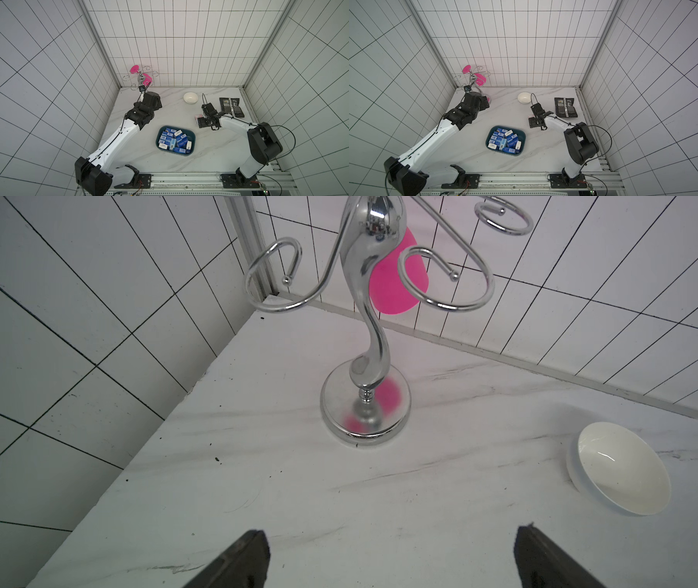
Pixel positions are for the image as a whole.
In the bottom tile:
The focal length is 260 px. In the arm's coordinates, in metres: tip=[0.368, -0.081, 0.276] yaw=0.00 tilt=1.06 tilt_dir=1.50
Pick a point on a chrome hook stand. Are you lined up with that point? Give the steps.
Chrome hook stand: at (366, 399)
Going straight down, the gripper lands at: (356, 564)
Gap right in the image ≈ 0.006 m
Gap up in the image ≈ 0.201 m
Image right, in the arm's axes = (cos(yaw), sin(yaw)) = (cos(0.00), sin(0.00)) = (1.000, 0.000)
Image up, in the arm's axes = (-sin(yaw), cos(yaw)) = (0.000, 1.000)
Move = gap right × image right + gap up × image up = 0.006 × (1.000, 0.000) + 0.201 × (0.000, 1.000) = (0.006, 0.201) m
Goal = tip + move = (0.368, -0.081) + (0.006, 0.201) = (0.374, 0.120) m
Length of the move = √(0.006² + 0.201²) = 0.201 m
Lined up (within 0.02 m)? 0.201 ≥ 0.02, so no
